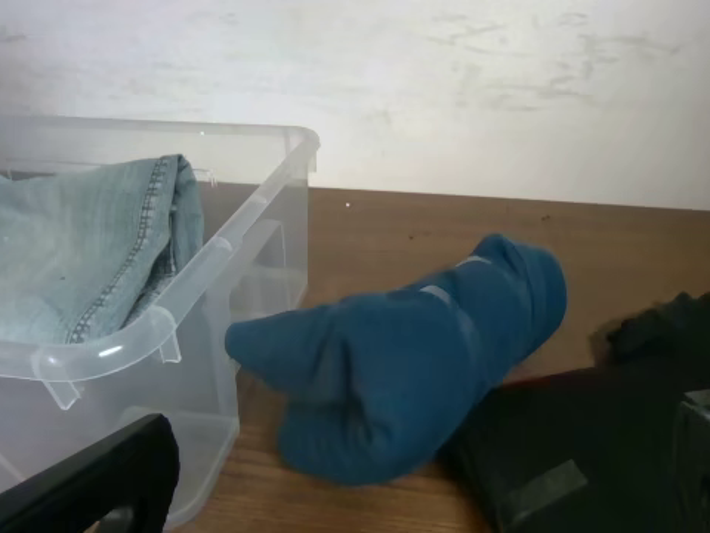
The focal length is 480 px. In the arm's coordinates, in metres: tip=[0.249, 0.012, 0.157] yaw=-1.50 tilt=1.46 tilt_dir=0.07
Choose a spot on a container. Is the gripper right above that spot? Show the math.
Container: at (31, 399)
Where the gripper would land: below the image
Gap right in the image ~ -0.143 m
Gap up in the image ~ 0.065 m
Image right, in the arm's axes = (cos(yaw), sin(yaw)) = (cos(-1.50), sin(-1.50)) = (0.071, -0.997)
Image up, in the arm's axes = (-sin(yaw), cos(yaw)) = (0.997, 0.071)
Move = gap right * image right + gap up * image up = -0.143 * (0.071, -0.997) + 0.065 * (0.997, 0.071) = (0.055, 0.147) m
New position = tip + move = (0.249, 0.012) + (0.055, 0.147) = (0.304, 0.159) m
Length of the move = sqrt(0.055**2 + 0.147**2) = 0.157 m
Lined up (within 0.02 m)? 0.157 >= 0.02, so no
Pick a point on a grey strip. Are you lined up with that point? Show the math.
Grey strip: at (561, 480)
Where the gripper would land: below the image
Gap right in the image ~ 0.073 m
Gap up in the image ~ 0.071 m
Image right, in the arm's axes = (cos(yaw), sin(yaw)) = (cos(-1.50), sin(-1.50)) = (0.071, -0.997)
Image up, in the arm's axes = (-sin(yaw), cos(yaw)) = (0.997, 0.071)
Move = gap right * image right + gap up * image up = 0.073 * (0.071, -0.997) + 0.071 * (0.997, 0.071) = (0.076, -0.068) m
New position = tip + move = (0.249, 0.012) + (0.076, -0.068) = (0.325, -0.056) m
Length of the move = sqrt(0.076**2 + (-0.068)**2) = 0.102 m
Lined up (within 0.02 m)? 0.102 >= 0.02, so no
